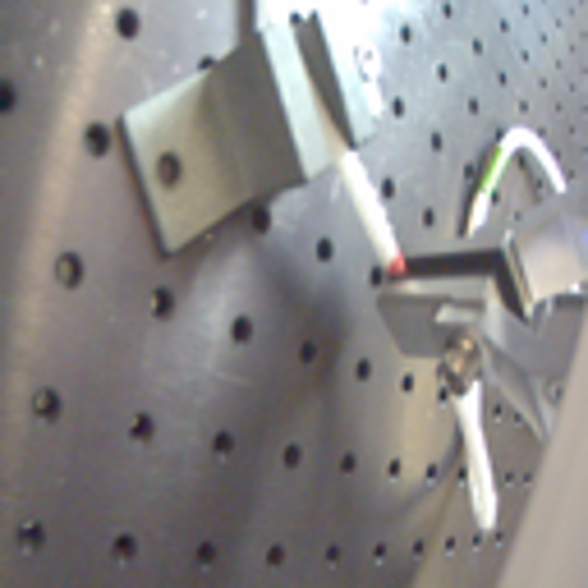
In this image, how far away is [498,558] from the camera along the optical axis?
0.764 ft

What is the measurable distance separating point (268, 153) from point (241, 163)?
1.2cm

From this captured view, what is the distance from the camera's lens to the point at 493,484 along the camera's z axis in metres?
0.22

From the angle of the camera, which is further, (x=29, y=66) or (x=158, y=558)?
(x=158, y=558)

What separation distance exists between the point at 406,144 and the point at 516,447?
144 mm

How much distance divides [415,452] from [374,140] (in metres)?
0.09

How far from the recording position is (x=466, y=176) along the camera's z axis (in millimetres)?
206

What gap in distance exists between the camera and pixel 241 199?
5.05 inches

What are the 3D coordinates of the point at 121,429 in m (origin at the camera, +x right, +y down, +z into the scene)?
(-0.044, 0.025, 0.113)

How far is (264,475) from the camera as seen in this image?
0.14m

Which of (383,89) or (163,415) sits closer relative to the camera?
(163,415)

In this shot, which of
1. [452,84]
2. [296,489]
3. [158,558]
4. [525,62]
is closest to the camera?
[158,558]

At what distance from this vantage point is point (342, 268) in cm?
15.6

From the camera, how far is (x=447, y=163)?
191 millimetres

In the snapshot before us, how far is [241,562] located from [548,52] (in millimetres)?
278

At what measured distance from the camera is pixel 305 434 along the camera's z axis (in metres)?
0.15

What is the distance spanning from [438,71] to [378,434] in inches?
4.64

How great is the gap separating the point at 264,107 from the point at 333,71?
2.0 cm

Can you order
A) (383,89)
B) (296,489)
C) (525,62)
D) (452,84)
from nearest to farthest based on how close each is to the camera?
(296,489) → (383,89) → (452,84) → (525,62)

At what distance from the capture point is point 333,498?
6.14 inches

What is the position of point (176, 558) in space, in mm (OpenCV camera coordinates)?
(-33, 54, 122)

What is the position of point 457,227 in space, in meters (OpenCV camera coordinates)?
(0.067, -0.022, 0.196)

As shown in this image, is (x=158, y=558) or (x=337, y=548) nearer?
(x=158, y=558)
